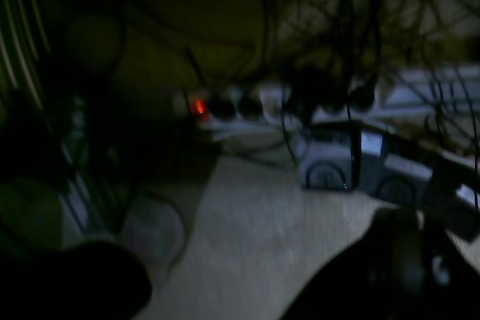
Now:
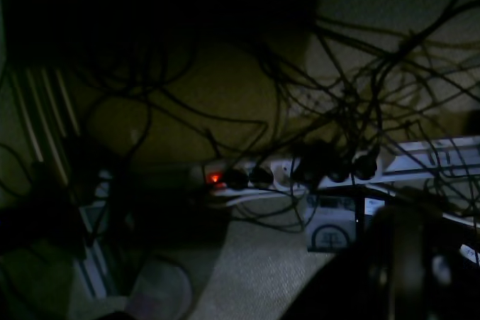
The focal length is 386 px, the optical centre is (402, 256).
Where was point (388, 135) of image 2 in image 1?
[388, 62]
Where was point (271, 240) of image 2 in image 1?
[264, 176]
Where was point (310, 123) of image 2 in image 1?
[302, 46]
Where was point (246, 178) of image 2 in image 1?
[233, 109]
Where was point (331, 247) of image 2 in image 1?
[326, 186]
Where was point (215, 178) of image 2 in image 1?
[200, 108]
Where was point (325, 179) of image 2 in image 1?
[319, 112]
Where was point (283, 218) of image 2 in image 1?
[275, 154]
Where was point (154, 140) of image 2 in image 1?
[131, 63]
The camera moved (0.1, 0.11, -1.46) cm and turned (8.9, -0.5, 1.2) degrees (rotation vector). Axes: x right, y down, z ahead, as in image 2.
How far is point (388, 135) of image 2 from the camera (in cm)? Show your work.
Same point in image 1: (388, 62)
Lens distortion: small
Corrected for the turn = (388, 62) rotated by (-8.9, 0.5, -1.2) degrees = (389, 133)
Disparity in y = 133 - 135 = -2 px, too small to triangulate
Depth by eye ~ 62.5 cm
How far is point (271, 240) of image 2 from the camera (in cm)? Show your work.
Same point in image 1: (264, 176)
Lens distortion: small
Corrected for the turn = (264, 176) rotated by (-8.9, 0.5, -1.2) degrees = (269, 240)
Disparity in x = 269 - 271 = -2 px, too small to triangulate
Depth by eye ~ 67.8 cm
